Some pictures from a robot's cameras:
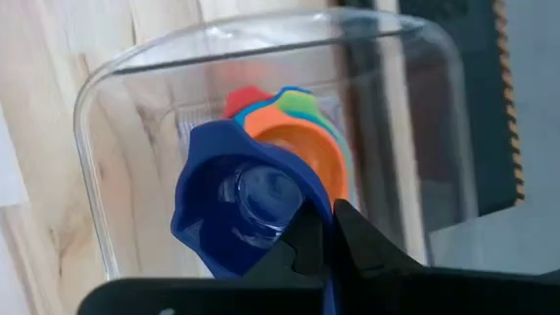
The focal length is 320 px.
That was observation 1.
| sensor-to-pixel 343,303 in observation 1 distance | 0.073 meters |
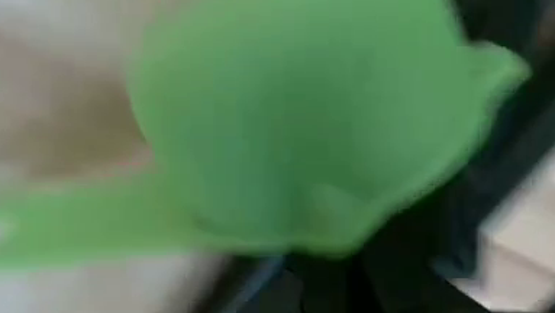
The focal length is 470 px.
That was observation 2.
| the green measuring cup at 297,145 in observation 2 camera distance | 0.094 meters |
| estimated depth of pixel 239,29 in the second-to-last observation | 0.217 meters |
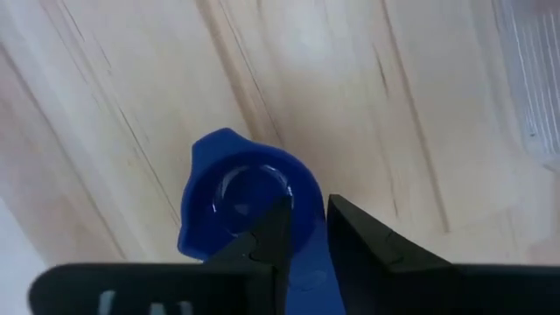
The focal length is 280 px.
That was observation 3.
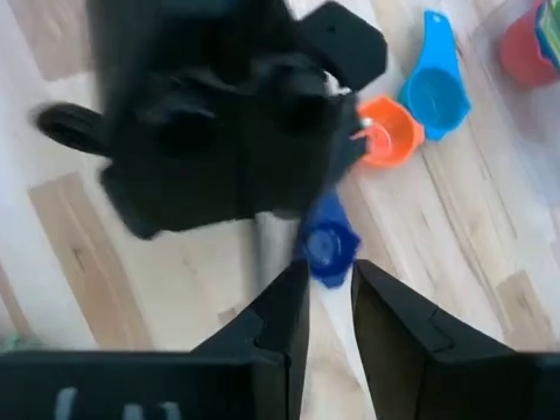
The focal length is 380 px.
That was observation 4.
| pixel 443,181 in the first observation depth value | 0.247 meters |
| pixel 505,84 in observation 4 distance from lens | 0.405 meters |
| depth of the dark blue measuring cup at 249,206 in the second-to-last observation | 0.121 meters |
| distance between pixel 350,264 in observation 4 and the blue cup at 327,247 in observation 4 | 0.026 meters |
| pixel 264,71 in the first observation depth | 0.222 meters |
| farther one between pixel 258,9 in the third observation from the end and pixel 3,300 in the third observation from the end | pixel 3,300 in the third observation from the end |
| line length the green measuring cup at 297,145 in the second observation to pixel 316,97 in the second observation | 0.010 meters |
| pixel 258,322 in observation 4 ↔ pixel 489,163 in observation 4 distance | 0.404 meters |
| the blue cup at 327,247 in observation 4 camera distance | 0.332 meters |
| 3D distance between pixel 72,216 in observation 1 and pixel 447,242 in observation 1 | 0.275 meters |
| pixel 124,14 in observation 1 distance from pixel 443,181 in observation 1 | 0.257 meters |
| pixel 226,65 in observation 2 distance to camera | 0.094 meters |
